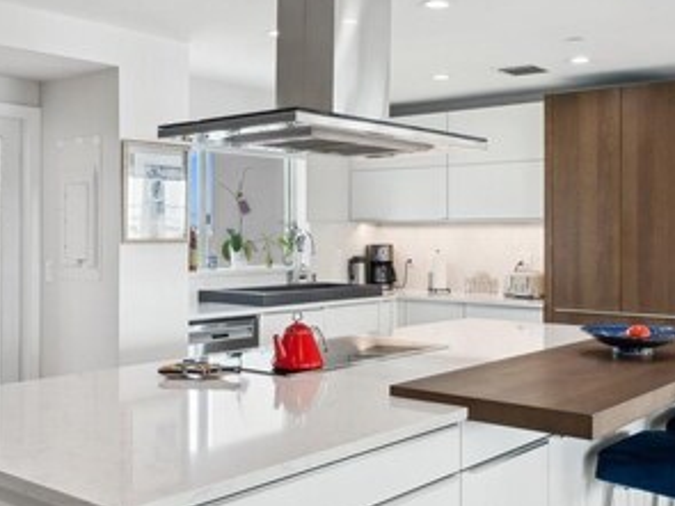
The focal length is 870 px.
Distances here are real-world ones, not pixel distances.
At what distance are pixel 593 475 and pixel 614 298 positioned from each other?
2.73 meters

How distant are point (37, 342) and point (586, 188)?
138 inches

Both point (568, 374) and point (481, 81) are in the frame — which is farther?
point (481, 81)

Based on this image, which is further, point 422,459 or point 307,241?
point 307,241

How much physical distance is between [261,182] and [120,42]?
6.39 ft

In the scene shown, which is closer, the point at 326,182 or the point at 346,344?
the point at 346,344

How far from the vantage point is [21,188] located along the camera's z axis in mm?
4840

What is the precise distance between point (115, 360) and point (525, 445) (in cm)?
261

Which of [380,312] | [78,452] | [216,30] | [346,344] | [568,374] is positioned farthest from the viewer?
[380,312]

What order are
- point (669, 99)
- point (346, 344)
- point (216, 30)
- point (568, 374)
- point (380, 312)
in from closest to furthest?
point (568, 374) < point (346, 344) < point (216, 30) < point (669, 99) < point (380, 312)

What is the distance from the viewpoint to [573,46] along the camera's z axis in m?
4.80

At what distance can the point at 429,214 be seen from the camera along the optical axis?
6.65m

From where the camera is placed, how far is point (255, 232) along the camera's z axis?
6193 mm

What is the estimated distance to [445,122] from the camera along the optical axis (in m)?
6.56

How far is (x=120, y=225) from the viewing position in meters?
4.53

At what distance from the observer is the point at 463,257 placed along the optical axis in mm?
6961

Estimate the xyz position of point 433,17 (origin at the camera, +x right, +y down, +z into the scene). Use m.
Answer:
(0.46, -1.13, 4.17)

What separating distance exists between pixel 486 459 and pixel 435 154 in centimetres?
432

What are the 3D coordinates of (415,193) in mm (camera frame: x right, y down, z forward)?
(603, -461, 6712)

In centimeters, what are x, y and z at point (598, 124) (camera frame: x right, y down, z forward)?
(170, -83, 561)

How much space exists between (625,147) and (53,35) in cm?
346

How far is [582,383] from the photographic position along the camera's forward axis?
2.59m

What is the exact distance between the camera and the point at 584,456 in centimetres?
297
